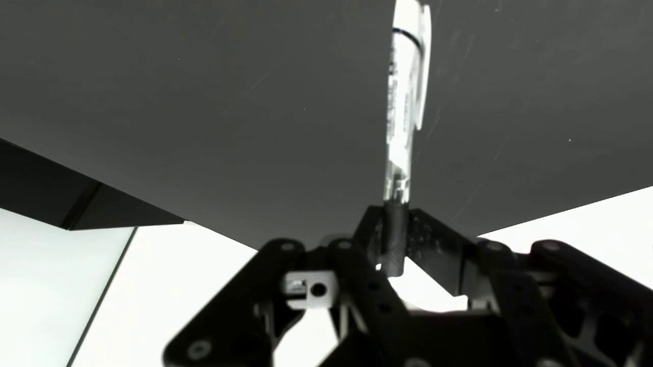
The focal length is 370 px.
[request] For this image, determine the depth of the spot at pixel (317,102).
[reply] 39.0 cm
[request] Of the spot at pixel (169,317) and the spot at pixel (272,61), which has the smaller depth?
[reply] the spot at pixel (272,61)
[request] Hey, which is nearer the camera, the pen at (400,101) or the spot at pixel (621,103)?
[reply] the pen at (400,101)
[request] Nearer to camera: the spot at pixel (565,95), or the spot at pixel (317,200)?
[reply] the spot at pixel (565,95)
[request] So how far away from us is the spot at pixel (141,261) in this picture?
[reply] 122.4 cm
